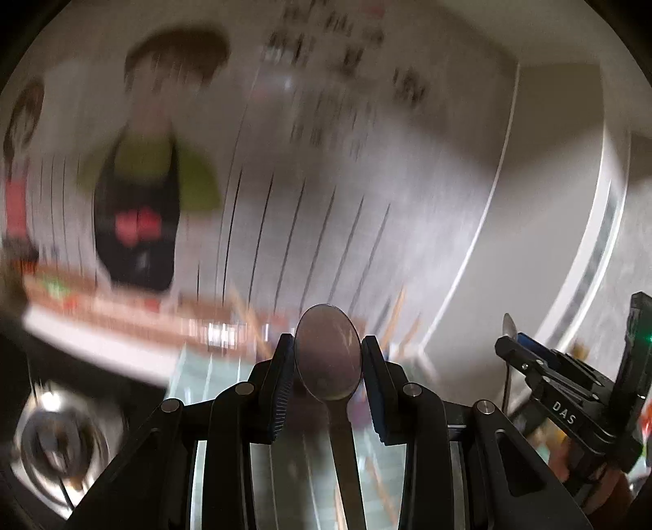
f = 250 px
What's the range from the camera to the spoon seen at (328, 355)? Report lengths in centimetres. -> 12.7 centimetres
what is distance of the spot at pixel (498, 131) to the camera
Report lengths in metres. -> 0.299 metres
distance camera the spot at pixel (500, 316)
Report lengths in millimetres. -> 312 millimetres
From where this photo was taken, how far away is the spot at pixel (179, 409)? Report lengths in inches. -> 2.4 inches
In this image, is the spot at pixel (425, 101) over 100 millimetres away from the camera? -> Yes
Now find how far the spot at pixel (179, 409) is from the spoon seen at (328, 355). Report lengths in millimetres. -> 82 millimetres
